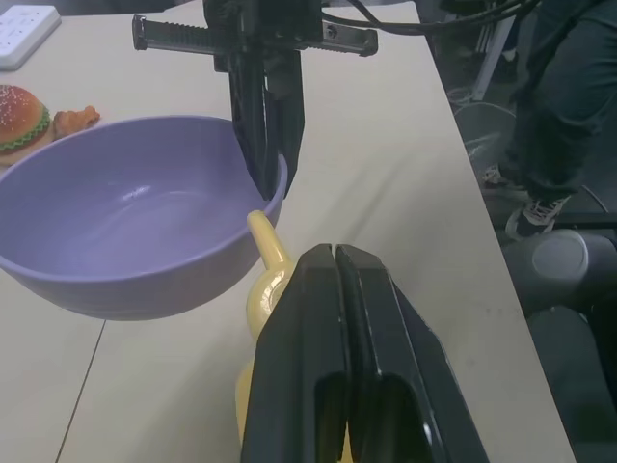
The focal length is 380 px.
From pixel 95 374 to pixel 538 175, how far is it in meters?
1.048

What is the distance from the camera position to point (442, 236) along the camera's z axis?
0.375m

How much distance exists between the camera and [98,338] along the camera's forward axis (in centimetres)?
32.2

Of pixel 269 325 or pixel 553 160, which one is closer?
pixel 269 325

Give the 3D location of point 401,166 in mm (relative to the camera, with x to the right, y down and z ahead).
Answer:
(106, -75, 432)

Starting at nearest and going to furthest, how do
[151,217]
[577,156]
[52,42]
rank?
1. [151,217]
2. [52,42]
3. [577,156]

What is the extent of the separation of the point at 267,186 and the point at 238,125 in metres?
0.032

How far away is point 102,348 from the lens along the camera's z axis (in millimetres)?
316

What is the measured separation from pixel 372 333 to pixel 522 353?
0.997 feet

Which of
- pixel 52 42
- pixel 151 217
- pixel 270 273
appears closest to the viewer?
pixel 270 273

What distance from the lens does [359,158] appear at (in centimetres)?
44.1

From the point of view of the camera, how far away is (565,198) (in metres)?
1.002

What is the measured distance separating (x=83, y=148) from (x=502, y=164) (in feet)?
4.125

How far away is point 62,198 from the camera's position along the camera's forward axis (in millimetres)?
200

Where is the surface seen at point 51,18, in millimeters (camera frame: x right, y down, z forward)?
(-446, -372, 655)

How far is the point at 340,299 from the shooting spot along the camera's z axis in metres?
0.069

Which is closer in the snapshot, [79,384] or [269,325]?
[269,325]

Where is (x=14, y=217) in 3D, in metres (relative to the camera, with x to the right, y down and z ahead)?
(-0.137, -0.007, 0.176)

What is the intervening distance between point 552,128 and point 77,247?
101.8 cm

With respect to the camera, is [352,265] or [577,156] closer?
[352,265]

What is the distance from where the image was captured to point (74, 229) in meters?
0.201

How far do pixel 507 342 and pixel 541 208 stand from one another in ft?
2.850

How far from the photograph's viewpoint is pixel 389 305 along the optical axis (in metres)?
0.067
